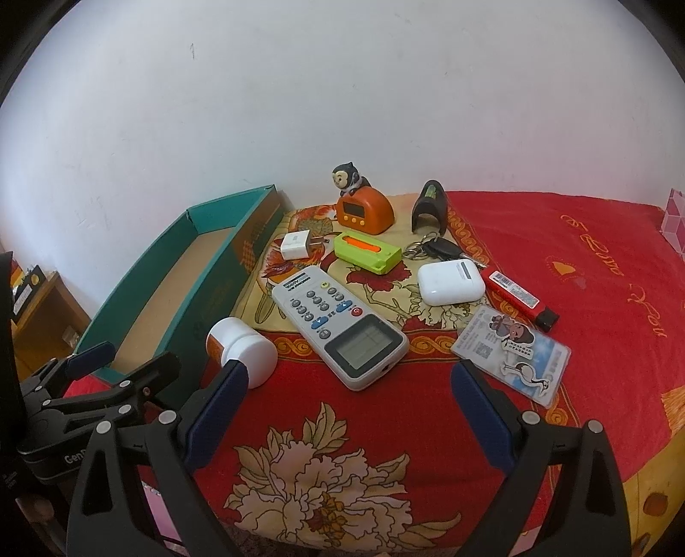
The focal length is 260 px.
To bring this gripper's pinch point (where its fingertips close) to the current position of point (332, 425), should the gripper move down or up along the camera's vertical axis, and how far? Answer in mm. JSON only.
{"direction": "down", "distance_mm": 52}

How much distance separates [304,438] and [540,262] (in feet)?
0.886

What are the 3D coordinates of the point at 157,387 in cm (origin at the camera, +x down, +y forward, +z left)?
(5.3, 10.6, 10.0)

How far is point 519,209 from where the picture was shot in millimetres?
295

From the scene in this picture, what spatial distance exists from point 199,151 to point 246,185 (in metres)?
0.101

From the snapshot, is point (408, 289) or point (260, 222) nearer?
point (408, 289)

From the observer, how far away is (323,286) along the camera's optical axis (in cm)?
22.6

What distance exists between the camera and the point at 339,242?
27.0 cm

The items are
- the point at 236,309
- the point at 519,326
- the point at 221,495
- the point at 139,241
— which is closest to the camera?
the point at 221,495

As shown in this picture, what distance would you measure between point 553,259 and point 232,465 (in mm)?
345

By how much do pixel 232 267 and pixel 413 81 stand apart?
0.325m

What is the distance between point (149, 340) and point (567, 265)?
473 millimetres

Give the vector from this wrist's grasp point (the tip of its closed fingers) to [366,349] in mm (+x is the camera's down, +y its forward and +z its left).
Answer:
(6, 47, -13)

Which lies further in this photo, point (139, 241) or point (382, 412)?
point (139, 241)

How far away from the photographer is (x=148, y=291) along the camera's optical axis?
11.59 inches

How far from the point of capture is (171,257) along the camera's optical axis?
34.8 cm

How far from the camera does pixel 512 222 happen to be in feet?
0.905

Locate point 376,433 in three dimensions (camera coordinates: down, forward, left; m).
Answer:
(0.090, 0.145, -0.019)

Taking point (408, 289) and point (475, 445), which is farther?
point (408, 289)

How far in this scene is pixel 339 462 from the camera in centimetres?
13.5

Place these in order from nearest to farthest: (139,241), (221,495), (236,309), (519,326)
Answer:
(221,495)
(519,326)
(236,309)
(139,241)

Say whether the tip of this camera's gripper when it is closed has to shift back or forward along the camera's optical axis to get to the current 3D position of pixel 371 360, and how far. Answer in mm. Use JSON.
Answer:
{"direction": "forward", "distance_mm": 40}

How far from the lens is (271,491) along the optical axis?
4.87 inches

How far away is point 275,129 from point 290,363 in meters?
0.313

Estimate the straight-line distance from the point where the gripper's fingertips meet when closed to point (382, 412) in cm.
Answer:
5.4

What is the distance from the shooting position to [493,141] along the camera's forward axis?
309 mm

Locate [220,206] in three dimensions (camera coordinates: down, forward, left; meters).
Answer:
(-0.130, 0.374, 0.201)
